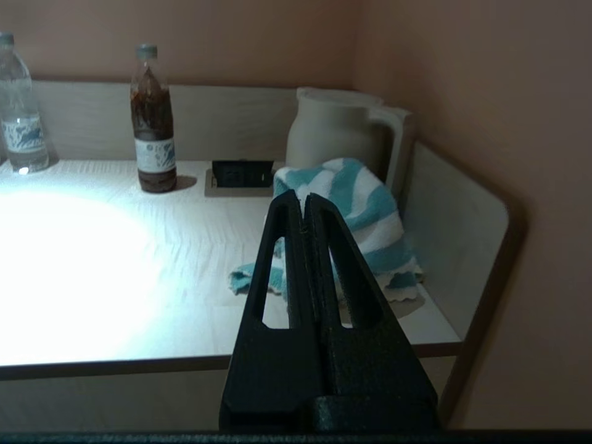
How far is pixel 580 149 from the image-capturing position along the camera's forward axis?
31.1cm

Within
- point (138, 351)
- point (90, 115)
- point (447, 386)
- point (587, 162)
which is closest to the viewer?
point (587, 162)

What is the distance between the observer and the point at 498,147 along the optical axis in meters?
0.394

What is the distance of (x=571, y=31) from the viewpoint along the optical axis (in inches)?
12.49

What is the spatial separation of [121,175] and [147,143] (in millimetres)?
137

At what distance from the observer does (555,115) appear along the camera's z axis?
0.332m

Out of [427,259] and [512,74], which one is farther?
[427,259]

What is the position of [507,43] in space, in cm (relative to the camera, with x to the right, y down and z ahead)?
(19.7, -16.7, 38.1)

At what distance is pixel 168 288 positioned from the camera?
44.9 centimetres

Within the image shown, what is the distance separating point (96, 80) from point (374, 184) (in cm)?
60.0

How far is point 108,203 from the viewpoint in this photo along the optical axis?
621mm

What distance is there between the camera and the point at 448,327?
1.449ft

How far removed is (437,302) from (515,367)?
0.108 m

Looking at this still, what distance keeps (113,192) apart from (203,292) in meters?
0.316

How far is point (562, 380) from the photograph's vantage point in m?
0.329

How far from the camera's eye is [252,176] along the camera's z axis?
0.724m

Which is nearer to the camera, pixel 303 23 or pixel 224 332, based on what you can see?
pixel 224 332

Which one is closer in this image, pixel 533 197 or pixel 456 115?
pixel 533 197

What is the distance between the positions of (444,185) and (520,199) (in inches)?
3.56

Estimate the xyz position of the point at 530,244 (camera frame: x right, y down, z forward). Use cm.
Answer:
(20.4, 2.0, 35.8)

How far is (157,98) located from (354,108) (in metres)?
0.305

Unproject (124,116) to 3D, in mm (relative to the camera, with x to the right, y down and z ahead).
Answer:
(-333, -203, 750)

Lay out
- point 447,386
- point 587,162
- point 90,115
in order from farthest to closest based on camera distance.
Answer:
point 90,115 > point 447,386 > point 587,162
